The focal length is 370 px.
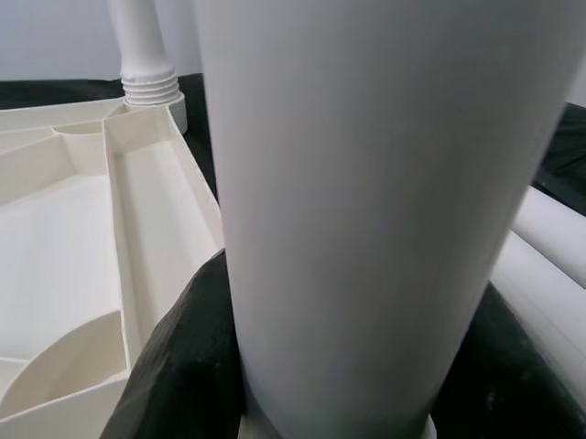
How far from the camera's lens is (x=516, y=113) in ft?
0.14

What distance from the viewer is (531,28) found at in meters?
0.04

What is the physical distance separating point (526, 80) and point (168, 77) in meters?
0.38

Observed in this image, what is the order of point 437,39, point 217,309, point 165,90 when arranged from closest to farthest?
point 437,39 → point 217,309 → point 165,90

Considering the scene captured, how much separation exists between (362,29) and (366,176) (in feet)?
0.06

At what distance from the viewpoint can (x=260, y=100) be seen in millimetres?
49

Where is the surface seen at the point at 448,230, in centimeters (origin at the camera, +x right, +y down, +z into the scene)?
(2.2, 0.2, 5.1)

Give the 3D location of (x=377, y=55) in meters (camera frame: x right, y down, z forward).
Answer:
(0.010, -0.018, 0.042)

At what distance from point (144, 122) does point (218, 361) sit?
0.34m

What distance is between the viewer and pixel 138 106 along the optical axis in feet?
1.16

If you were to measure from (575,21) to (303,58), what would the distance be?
1.18 inches

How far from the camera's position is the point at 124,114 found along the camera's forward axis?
332 mm

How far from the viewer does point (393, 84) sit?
0.04 meters

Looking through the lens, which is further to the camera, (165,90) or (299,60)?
(165,90)

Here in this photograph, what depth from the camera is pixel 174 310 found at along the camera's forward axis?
0.205 feet

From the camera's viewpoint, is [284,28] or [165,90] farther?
[165,90]

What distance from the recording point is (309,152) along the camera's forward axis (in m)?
0.05

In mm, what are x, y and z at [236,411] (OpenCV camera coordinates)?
(-9, 33, 62)

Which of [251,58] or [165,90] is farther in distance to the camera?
[165,90]

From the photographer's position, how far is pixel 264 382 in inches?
2.32

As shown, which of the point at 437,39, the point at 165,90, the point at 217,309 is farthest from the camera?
the point at 165,90

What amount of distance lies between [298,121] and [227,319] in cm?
3.4
